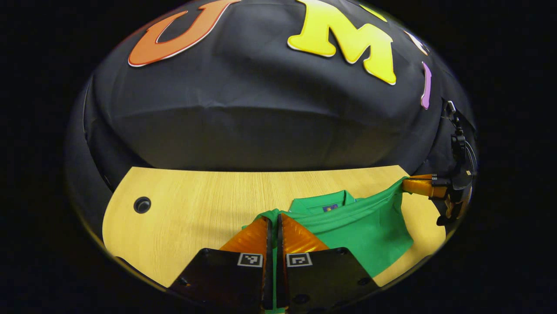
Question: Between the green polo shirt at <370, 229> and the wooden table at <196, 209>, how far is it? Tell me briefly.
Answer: 35.4 centimetres

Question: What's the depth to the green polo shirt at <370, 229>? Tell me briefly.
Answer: About 20.7 centimetres.

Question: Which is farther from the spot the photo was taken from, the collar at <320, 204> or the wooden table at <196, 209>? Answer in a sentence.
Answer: The collar lies farther out.

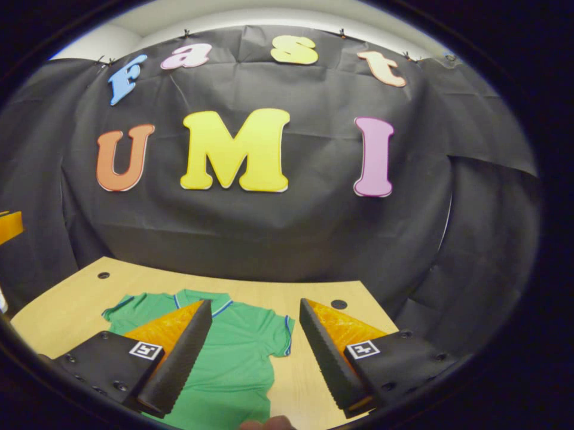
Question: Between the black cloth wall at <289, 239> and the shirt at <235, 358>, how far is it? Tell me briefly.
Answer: 42.9 centimetres

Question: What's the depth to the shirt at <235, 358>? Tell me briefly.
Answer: About 28.1 centimetres.

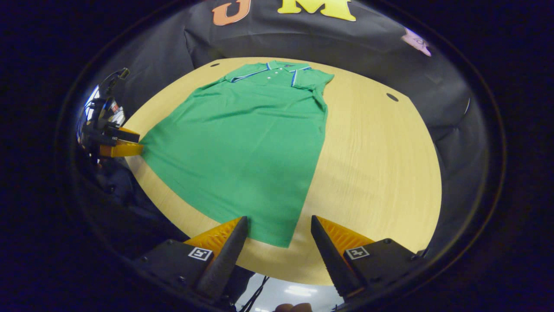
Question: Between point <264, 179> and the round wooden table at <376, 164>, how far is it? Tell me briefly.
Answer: 18.7 centimetres

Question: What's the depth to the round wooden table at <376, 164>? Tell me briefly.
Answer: About 19.1 centimetres.

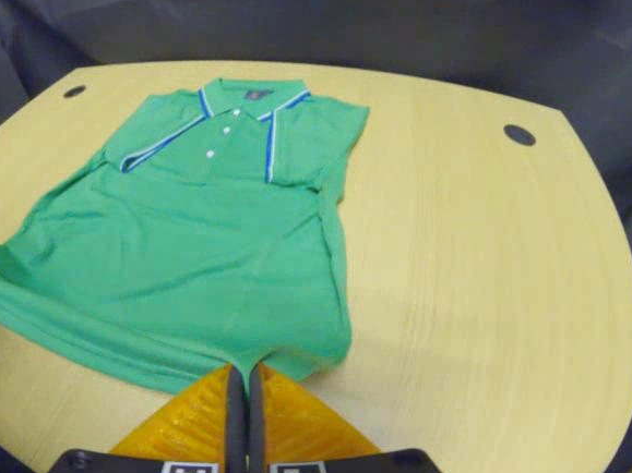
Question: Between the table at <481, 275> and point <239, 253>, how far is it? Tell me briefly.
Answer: 23.2 centimetres

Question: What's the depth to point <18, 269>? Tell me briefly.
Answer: About 27.0 centimetres.

